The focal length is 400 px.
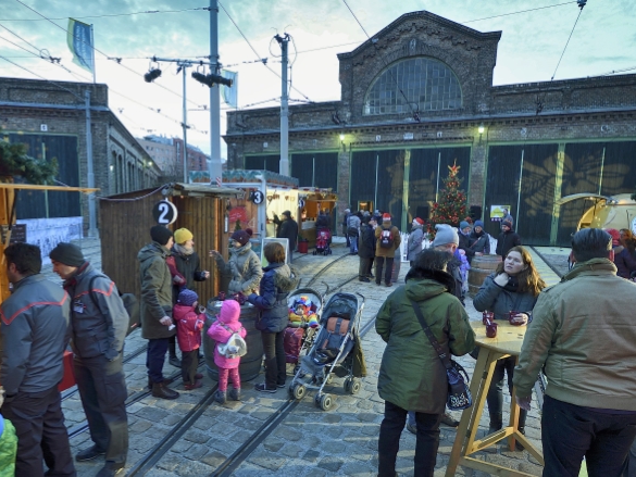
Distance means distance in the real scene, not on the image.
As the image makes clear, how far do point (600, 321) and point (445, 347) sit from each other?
100 centimetres

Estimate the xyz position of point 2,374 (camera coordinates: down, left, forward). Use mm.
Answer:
(970, 2250, 2617)

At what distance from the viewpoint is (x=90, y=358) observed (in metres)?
3.32

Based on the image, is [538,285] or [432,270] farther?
[538,285]

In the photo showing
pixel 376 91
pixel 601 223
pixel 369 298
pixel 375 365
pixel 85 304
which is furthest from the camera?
pixel 376 91

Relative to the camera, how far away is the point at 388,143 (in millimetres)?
24514

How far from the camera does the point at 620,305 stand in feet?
8.48

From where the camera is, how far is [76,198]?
22931 mm

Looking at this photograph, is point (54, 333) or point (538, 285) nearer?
point (54, 333)

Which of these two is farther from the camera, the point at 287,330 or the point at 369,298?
the point at 369,298

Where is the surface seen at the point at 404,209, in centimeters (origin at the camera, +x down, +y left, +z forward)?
(-178, -514, 2478)

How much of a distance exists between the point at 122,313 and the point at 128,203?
583 centimetres

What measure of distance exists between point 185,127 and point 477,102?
1955 cm

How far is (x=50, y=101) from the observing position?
21859 mm

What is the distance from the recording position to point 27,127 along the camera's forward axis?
21531mm

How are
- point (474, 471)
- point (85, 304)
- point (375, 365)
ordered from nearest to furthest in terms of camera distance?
point (85, 304)
point (474, 471)
point (375, 365)

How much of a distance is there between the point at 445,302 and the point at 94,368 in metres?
3.04

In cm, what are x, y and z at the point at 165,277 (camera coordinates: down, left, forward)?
(48, 189, 473)

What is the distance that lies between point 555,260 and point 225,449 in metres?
17.4

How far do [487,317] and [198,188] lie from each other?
6.35 meters

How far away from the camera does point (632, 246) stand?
350 inches

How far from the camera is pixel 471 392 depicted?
3649mm

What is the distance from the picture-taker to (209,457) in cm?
384
